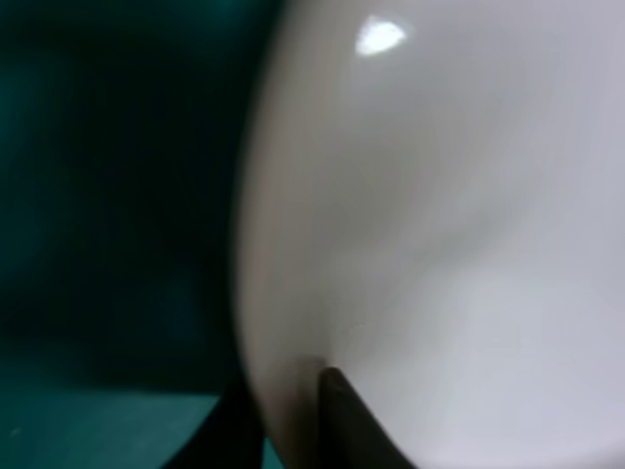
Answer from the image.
Query: What's the distance from my viewpoint to point (111, 444)?
[A] 6.5 in
[B] 11.2 in
[C] 2.2 in
[D] 3.7 in
Result: D
Query: What's the depth to point (219, 288)?
[A] 0.6 in
[B] 1.1 in
[C] 3.5 in
[D] 2.0 in
Result: C
Query: i need the depth for point (163, 95)
[A] 2.1 in
[B] 3.0 in
Result: B
Query: Range to point (125, 151)?
[A] 1.9 in
[B] 4.9 in
[C] 3.1 in
[D] 7.9 in
Result: C
Query: Depth to point (151, 347), please.
[A] 5.3 in
[B] 3.6 in
Result: B
Query: Depth reading at point (240, 237)?
[A] 6.0 in
[B] 2.0 in
[C] 10.4 in
[D] 3.5 in
Result: D
